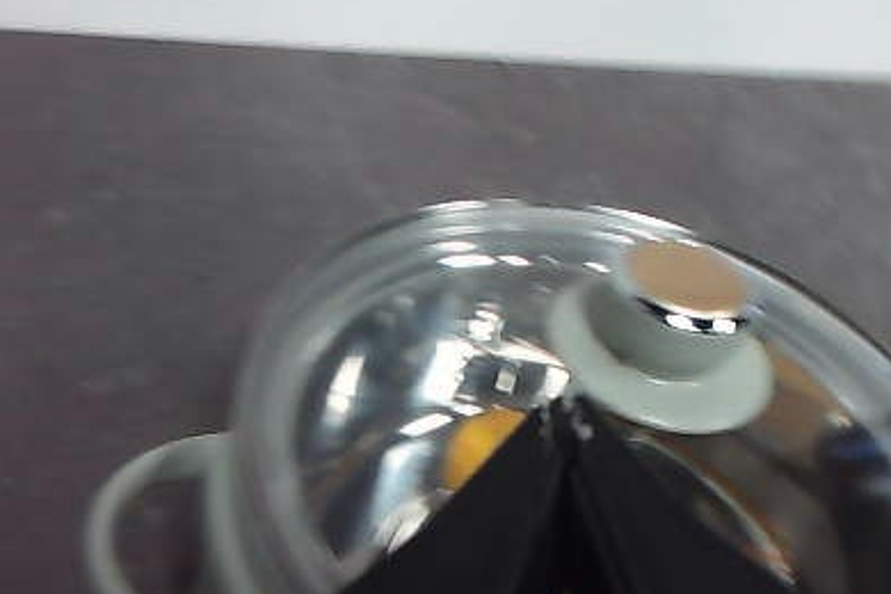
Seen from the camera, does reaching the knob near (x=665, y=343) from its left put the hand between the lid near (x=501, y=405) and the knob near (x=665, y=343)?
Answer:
Yes
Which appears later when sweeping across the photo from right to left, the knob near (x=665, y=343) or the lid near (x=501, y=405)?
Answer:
The lid
